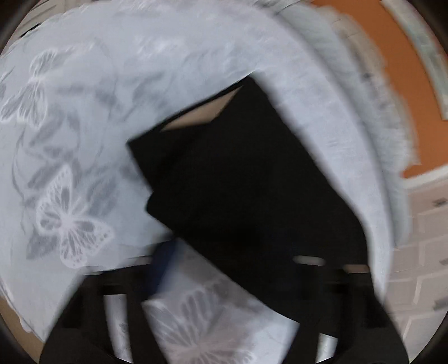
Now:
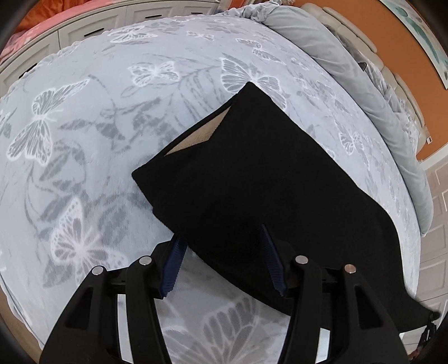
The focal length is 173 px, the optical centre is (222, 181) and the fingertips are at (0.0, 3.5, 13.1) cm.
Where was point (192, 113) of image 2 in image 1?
[193, 93]
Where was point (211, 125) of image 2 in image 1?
[211, 107]
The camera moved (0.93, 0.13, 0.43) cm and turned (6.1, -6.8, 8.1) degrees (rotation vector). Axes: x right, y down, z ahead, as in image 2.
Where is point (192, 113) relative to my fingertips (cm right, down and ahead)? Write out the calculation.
Match in image 1: (193, 93)
Lens distortion: too large to triangulate
Depth ≈ 17.3 cm
Right of the camera ≈ -3.2 cm
Down from the camera ≈ -7.3 cm
From the fingertips = (right, down, depth) − fingertips = (-3.2, -7.3, 17.3) − (0.0, 3.5, 13.1) = (-3.2, -10.8, 4.2) cm
Between the fingers? no
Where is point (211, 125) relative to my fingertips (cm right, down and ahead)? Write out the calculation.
Match in image 1: (211, 107)
Lens distortion: too large to triangulate
Depth ≈ 15.9 cm
Right of the camera ≈ -1.1 cm
Down from the camera ≈ -5.4 cm
From the fingertips = (right, down, depth) − fingertips = (-1.1, -5.4, 15.9) − (0.0, 3.5, 13.1) = (-1.1, -8.9, 2.8) cm
Between the fingers? no
